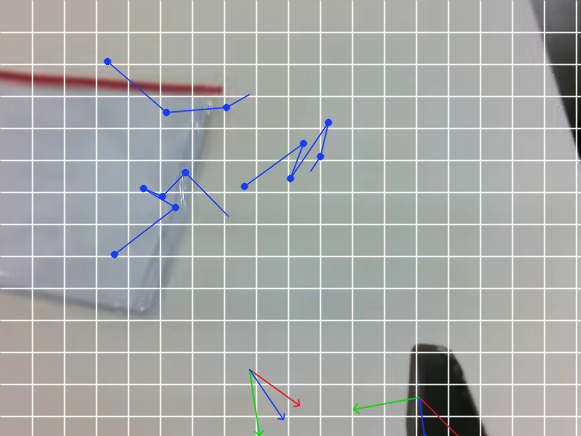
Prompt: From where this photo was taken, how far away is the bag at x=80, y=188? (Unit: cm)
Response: about 55.3 centimetres

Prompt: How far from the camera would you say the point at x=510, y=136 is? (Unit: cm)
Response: about 58.2 centimetres

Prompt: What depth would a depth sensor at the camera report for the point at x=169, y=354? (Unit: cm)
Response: about 47.9 centimetres

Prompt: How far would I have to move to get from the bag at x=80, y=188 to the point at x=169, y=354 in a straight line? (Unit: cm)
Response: about 18.0 centimetres

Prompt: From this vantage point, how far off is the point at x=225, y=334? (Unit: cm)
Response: about 48.7 centimetres

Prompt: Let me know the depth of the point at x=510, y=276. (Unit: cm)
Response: about 50.8 centimetres

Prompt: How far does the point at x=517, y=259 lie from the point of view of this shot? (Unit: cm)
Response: about 51.6 centimetres

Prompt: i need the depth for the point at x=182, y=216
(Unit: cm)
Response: about 54.1 centimetres

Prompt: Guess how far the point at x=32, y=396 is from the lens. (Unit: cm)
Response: about 46.3 centimetres

